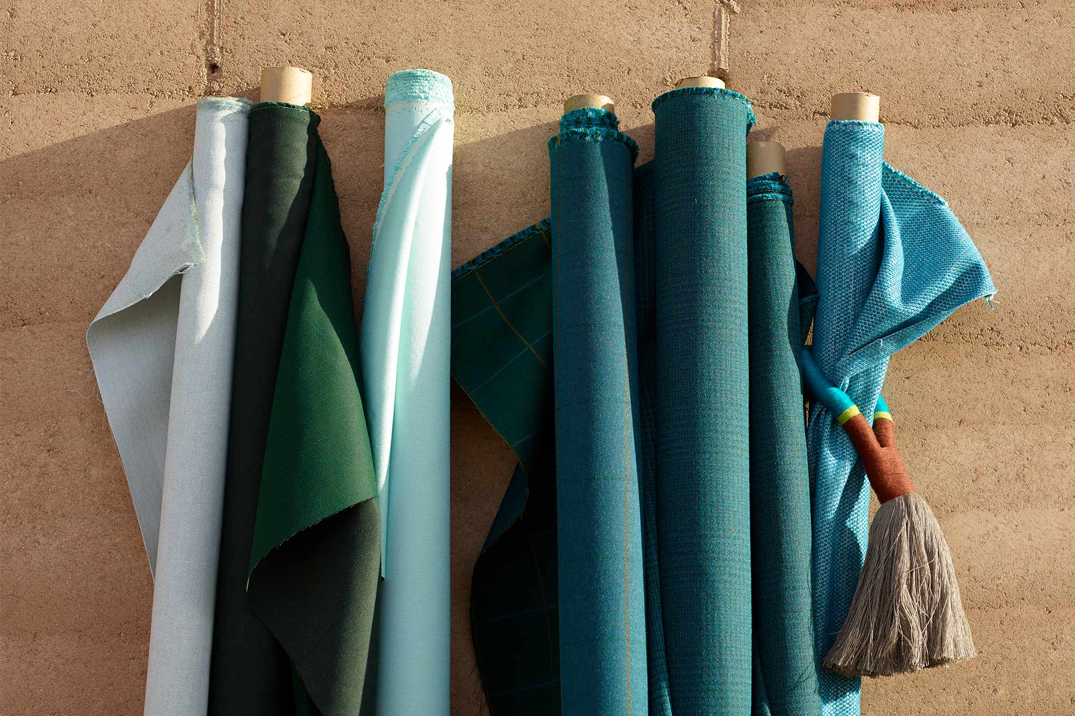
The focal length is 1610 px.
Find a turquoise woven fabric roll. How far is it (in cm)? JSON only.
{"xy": [701, 397], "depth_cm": 166.0}
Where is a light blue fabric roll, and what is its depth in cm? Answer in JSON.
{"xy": [859, 335], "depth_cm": 171.6}
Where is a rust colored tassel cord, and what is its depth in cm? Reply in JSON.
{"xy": [893, 560], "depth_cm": 163.4}
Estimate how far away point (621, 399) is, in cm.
166.4
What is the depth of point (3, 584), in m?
1.781
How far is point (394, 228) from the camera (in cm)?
174.7
